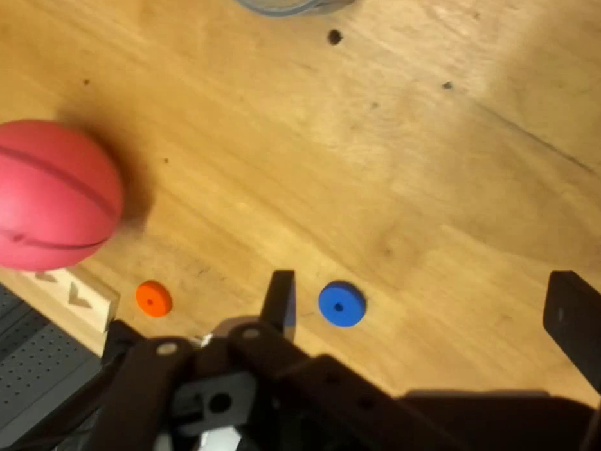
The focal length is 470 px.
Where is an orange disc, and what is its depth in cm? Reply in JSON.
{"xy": [154, 298], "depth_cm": 45.5}
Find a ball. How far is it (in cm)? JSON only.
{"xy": [34, 197], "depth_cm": 32.6}
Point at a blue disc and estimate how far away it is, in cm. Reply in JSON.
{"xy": [341, 303], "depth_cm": 36.9}
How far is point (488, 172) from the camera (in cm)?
29.2
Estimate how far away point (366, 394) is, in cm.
8.6
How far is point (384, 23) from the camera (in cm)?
28.2
